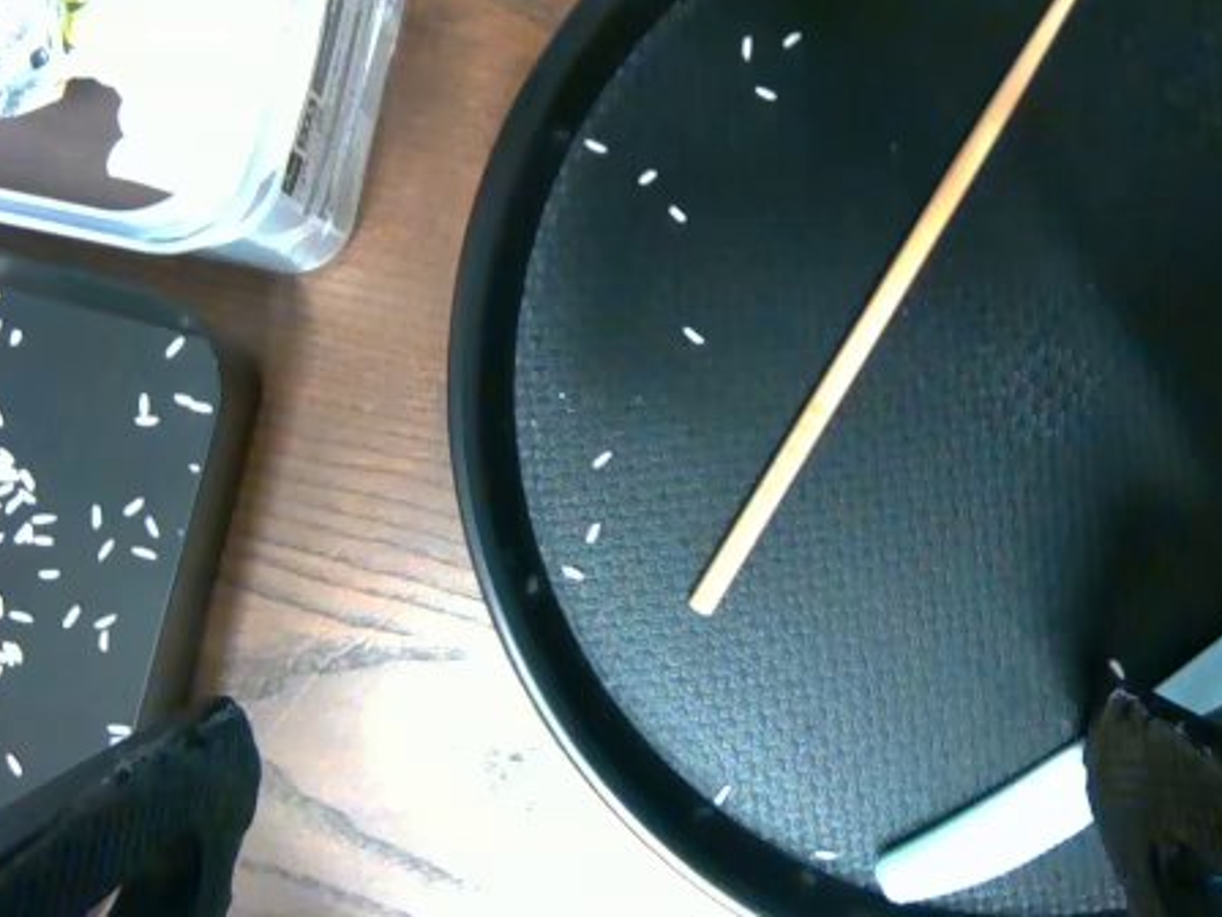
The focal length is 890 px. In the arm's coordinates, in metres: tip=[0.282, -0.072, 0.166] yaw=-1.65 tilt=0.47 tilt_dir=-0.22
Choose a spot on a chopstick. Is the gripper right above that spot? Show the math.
Chopstick: at (901, 274)
Going straight down, the gripper lands at: (628, 545)
Offset right in the image ≈ 0.082 m
Offset up in the image ≈ 0.083 m
Image right, in the arm's axes = (cos(yaw), sin(yaw)) = (cos(-1.65), sin(-1.65)) = (-0.079, -0.997)
Image up, in the arm's axes = (-sin(yaw), cos(yaw)) = (0.997, -0.079)
Move = offset right × image right + offset up × image up = 0.082 × (-0.079, -0.997) + 0.083 × (0.997, -0.079) = (0.076, -0.088) m
Target = tip + move = (0.282, -0.072) + (0.076, -0.088) = (0.358, -0.160) m
Length of the move = √(0.076² + (-0.088)²) = 0.116 m
Lined up (within 0.02 m)? 0.116 ≥ 0.02, so no
